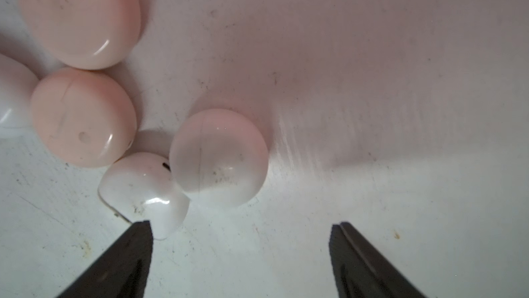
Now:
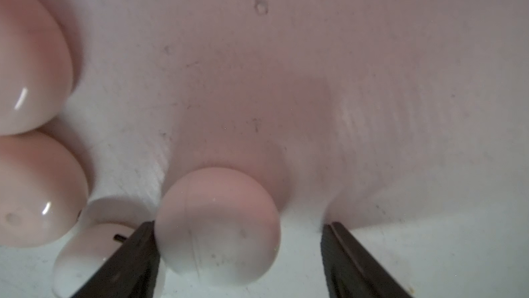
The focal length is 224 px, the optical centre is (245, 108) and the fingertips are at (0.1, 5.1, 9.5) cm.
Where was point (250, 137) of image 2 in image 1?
[270, 88]
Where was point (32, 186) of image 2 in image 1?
[101, 112]
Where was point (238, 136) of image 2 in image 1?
[261, 87]
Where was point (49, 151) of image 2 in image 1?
[114, 88]
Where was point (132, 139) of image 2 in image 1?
[176, 86]
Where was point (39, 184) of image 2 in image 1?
[106, 112]
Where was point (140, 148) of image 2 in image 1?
[181, 94]
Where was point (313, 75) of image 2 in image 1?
[321, 39]
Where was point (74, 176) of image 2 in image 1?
[129, 112]
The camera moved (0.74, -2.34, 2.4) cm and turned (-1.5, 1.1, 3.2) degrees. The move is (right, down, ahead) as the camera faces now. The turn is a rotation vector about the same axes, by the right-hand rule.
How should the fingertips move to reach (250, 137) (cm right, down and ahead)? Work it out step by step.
Same point in image 1: (270, 88)
Lens distortion: small
Corrected for the turn = (270, 88) rotated by (1.5, -1.1, -3.2) degrees = (264, 81)
Disparity in y = 81 - 137 = -56 px
Pixels from centre = 81 - 108 = -27 px
Depth = (focal length × move down - pixels from centre × move ahead) / disparity = (224 × (-2.34) - (-27) × 2.4) / (-56) = (-524.16 - (-64.8)) / (-56) = -459.36 / (-56) = 8.2 cm
Right of the camera = (x - centre x) × depth / focal length = (250 - 245) × 8.2 / 224 = 0.2 cm
Down from the camera = (y - centre y) × depth / focal length = (137 - 108) × 8.2 / 224 = 1.1 cm
Offset = (right, down, depth) - fingertips = (0.2, 1.1, 8.2) - (0.1, 5.1, 9.5) = (0.1, -4.0, -1.3) cm
Would the fingertips close on that exact spot? no
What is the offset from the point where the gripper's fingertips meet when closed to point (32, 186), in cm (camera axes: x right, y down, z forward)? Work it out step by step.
Same point in image 1: (101, 112)
Lens distortion: small
Corrected for the turn = (101, 112) rotated by (1.5, -1.1, -3.2) degrees = (95, 114)
Disparity in y = 114 - 186 = -72 px
Pixels from centre = 114 - 108 = 6 px
Depth = (focal length × move down - pixels from centre × move ahead) / disparity = (224 × (-2.34) - 6 × 2.4) / (-72) = (-524.16 - 14.4) / (-72) = -538.56 / (-72) = 7.5 cm
Right of the camera ≈ -7.1 cm
Down from the camera ≈ 2.4 cm
Offset = (right, down, depth) - fingertips = (-7.1, 2.4, 7.5) - (0.1, 5.1, 9.5) = (-7.2, -2.7, -2.0) cm
Would the fingertips close on that exact spot? no
